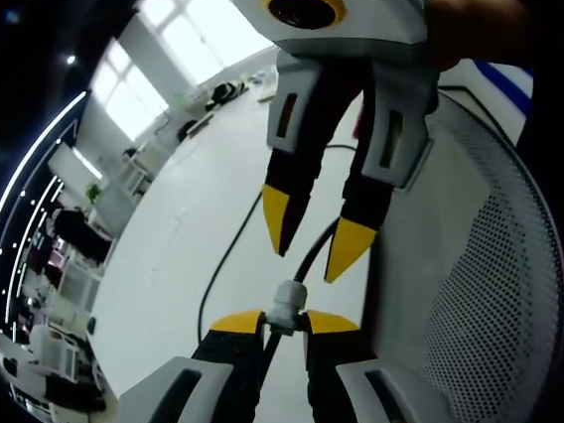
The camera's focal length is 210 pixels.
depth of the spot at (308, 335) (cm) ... 8.4
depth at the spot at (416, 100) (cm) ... 6.5
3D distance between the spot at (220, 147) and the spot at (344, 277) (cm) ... 74.5
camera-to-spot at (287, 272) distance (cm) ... 35.5
